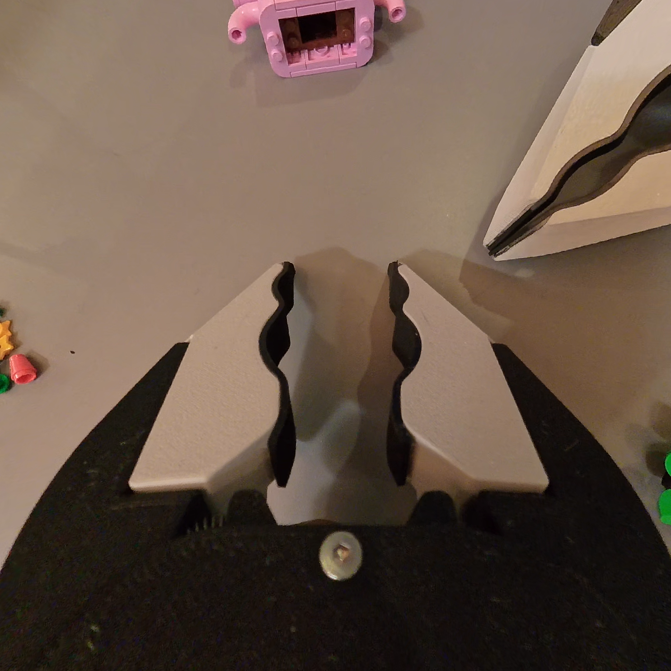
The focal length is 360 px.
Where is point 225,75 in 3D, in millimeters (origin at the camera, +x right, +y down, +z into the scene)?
(-54, -129, 172)

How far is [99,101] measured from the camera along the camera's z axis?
0.573 feet

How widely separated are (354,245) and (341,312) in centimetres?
3.0

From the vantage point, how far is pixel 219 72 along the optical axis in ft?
0.566

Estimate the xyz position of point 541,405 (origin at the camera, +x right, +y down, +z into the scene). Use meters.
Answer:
(0.044, 0.014, 0.078)

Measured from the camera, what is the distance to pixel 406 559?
5.2 centimetres

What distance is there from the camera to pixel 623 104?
0.094m

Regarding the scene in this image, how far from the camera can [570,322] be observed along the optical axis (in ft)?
0.468

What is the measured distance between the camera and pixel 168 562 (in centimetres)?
5.3

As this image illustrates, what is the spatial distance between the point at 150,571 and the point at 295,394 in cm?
9.6

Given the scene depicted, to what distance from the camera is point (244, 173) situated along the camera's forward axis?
16.3 centimetres

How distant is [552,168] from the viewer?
0.107 meters

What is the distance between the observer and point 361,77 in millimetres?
166

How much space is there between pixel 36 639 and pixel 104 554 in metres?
0.010

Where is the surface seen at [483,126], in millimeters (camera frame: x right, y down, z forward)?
(68, -97, 157)

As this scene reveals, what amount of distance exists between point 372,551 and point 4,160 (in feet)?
0.762

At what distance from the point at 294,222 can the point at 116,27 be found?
5.82 inches

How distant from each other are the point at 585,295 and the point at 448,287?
55mm
